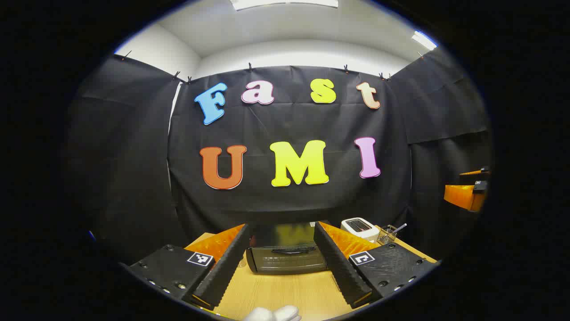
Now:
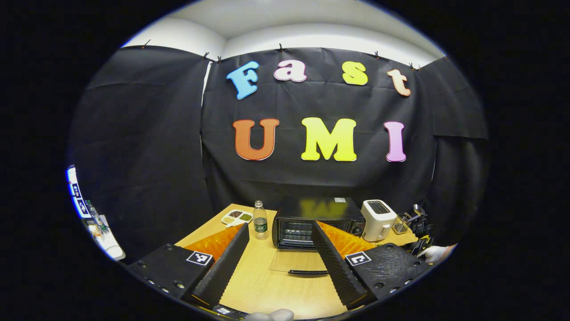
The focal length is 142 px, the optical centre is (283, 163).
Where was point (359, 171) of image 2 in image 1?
[332, 192]
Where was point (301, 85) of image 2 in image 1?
[269, 107]
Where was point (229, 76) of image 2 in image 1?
[197, 98]
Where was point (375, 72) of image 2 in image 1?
[343, 88]
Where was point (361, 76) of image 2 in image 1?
[329, 94]
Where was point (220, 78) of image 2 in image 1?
[188, 101]
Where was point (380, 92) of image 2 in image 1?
[348, 109]
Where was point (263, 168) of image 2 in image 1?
[233, 197]
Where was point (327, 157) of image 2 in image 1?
[298, 181]
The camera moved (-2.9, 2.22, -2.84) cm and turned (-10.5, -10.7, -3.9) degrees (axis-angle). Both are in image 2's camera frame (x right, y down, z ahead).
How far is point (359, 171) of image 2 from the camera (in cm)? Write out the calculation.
Same point in image 1: (332, 192)
Lens distortion: too large to triangulate
Depth by eye: about 76.4 cm
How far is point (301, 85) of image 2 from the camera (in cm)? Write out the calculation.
Same point in image 1: (269, 107)
Lens distortion: too large to triangulate
Depth by eye: about 77.1 cm
